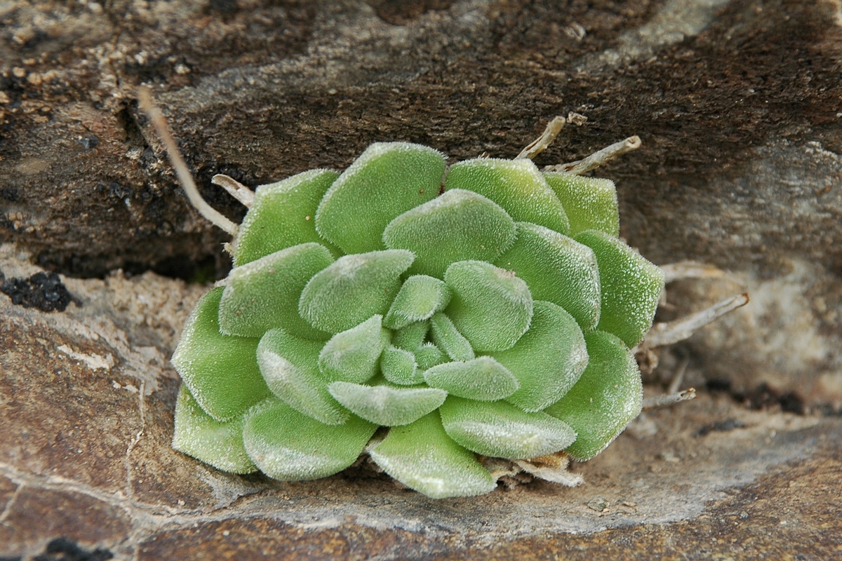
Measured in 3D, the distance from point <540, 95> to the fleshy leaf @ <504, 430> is 4 cm.
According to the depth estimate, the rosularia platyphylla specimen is 12 cm from the camera.
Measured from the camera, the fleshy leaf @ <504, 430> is 11 cm away.
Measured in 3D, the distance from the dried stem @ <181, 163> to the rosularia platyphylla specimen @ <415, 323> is 3 cm.
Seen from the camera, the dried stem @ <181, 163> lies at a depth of 11 cm.
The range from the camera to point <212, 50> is 11 cm.
